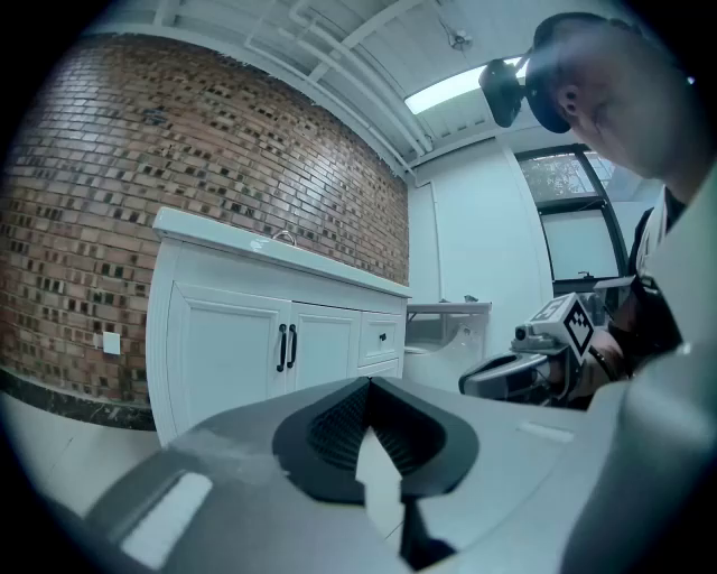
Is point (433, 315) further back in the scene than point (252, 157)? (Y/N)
Y

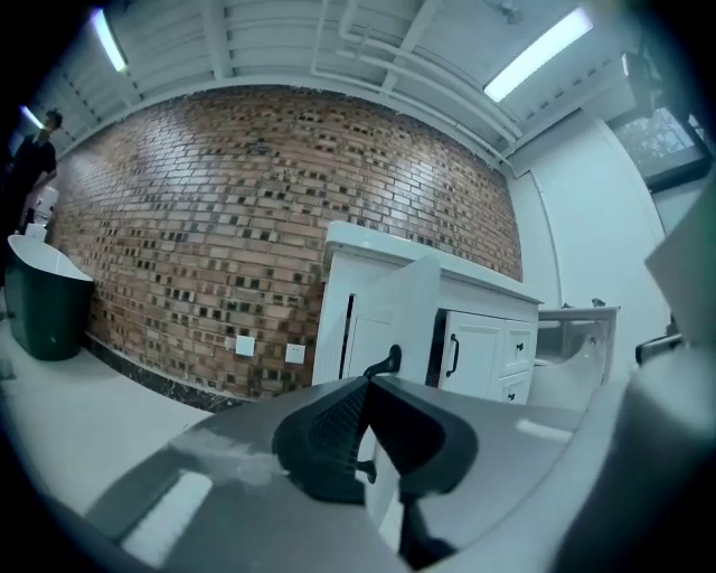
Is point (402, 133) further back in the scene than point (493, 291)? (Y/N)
Y

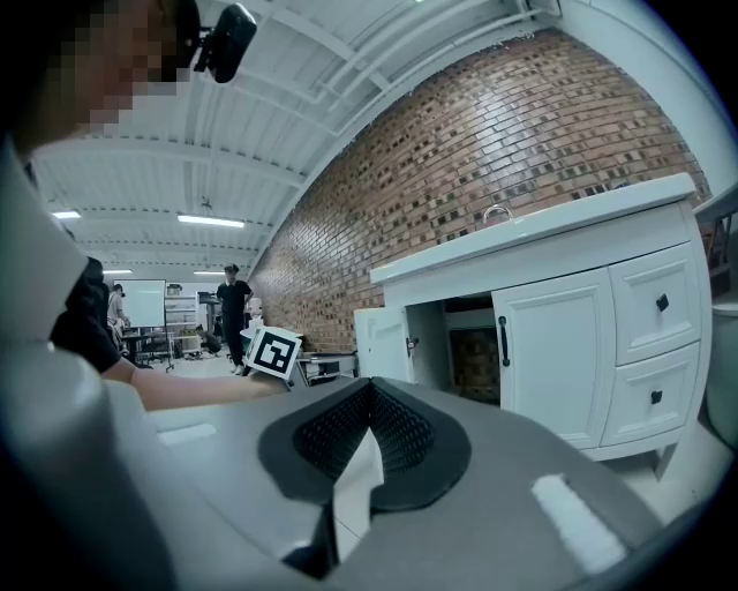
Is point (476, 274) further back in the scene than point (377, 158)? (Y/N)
N

